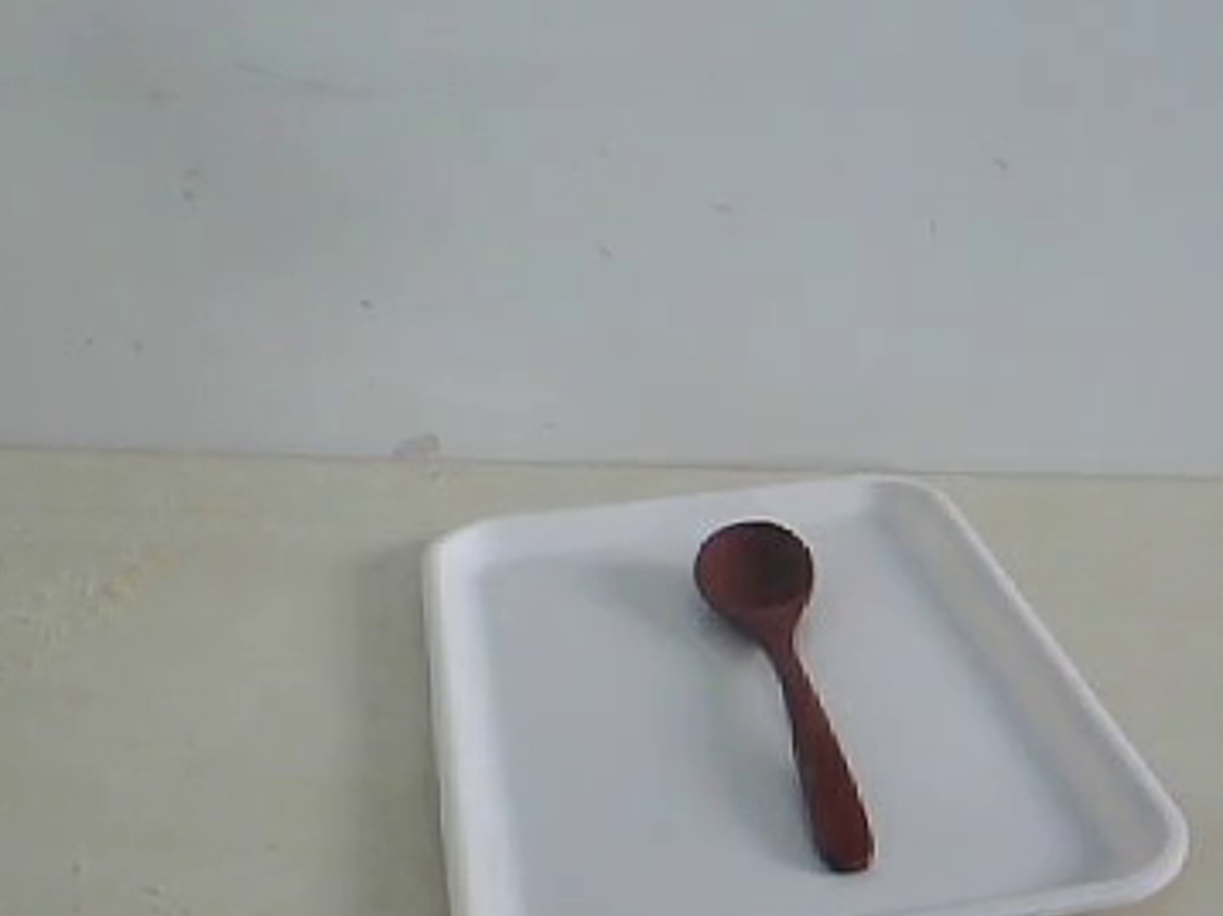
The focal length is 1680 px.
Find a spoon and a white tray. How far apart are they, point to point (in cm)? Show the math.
Spoon: pixel (753, 572), depth ≈ 57.5 cm
White tray: pixel (616, 770), depth ≈ 49.9 cm
Gap in the image plane ≈ 7.3 cm
Depth gap = 57.5 - 49.9 = 7.6 cm
Distance = √(gap in the image plane² + depth gap²) = √(7.3² + 7.6²) = 10.5 cm
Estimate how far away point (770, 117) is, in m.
0.604
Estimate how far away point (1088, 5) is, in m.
0.574
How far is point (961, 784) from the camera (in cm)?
49.1
